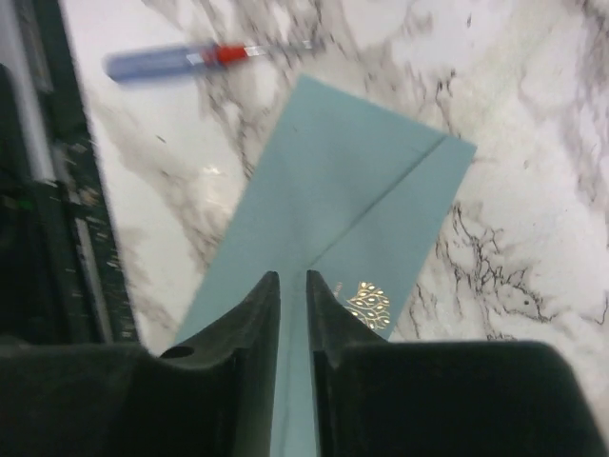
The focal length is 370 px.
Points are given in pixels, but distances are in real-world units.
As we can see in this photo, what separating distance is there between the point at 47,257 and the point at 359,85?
0.710 ft

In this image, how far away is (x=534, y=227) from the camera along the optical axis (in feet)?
0.667

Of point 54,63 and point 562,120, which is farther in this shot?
point 54,63

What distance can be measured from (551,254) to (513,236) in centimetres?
2.2

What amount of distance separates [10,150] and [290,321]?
20.4 cm

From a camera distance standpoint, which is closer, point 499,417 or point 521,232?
point 499,417

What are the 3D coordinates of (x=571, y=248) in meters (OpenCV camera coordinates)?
(0.144, 0.009, 0.200)

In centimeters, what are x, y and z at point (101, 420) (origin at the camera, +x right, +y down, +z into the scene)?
(-1.7, 1.6, 3.0)

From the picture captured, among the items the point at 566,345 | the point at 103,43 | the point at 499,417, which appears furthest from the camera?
the point at 103,43

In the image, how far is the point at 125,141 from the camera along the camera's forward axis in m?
0.231

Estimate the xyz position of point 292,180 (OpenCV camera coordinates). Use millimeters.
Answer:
(-9, -30, 218)

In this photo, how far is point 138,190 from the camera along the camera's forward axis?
228 millimetres

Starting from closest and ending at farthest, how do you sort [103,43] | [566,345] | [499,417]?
[499,417] → [566,345] → [103,43]

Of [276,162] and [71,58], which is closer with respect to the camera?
[276,162]

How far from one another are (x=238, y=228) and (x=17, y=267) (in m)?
0.138

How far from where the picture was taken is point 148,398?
38 millimetres

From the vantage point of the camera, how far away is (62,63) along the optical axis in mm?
245

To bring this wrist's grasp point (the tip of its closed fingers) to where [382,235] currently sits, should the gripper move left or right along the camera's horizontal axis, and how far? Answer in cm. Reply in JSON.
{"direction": "right", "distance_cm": 4.8}

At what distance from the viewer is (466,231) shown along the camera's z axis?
0.207 metres

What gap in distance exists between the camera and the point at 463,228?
20.7 centimetres

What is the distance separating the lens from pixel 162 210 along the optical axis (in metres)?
0.225

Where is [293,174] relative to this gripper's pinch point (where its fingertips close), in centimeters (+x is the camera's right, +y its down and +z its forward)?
(-0.2, -5.2, 7.0)

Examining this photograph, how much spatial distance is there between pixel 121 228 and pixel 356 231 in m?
0.142

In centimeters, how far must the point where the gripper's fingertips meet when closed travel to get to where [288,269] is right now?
6.6

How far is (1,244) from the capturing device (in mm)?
222

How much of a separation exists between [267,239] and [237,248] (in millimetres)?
19

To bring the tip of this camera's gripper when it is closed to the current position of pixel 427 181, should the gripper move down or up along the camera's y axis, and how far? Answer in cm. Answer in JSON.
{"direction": "up", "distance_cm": 4.8}
